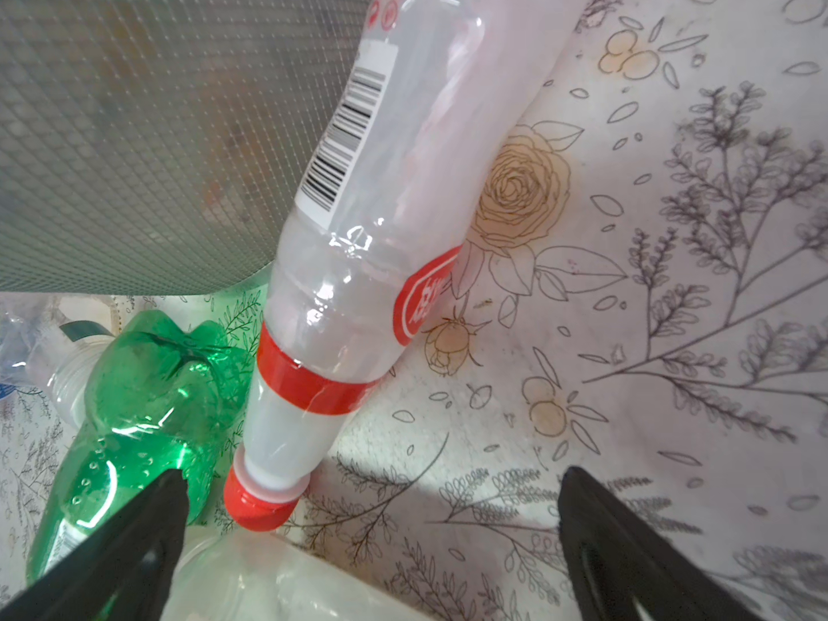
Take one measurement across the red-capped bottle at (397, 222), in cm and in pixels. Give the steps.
Actual size ~ 5.0 cm
Edge pixels: (303, 176), (459, 252)
Size in the image = sqrt((459 - 303)**2 + (252 - 176)**2) = 174 px
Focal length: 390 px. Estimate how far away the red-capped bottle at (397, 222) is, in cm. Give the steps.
Depth = focal length * actual size / size in the image = 390 * 5.0 / 174 = 11.2 cm
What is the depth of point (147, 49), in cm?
8.2
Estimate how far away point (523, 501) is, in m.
0.123
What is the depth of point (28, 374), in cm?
21.2
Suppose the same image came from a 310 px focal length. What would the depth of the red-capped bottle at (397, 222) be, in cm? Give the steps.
Depth = focal length * actual size / size in the image = 310 * 5.0 / 174 = 8.9 cm
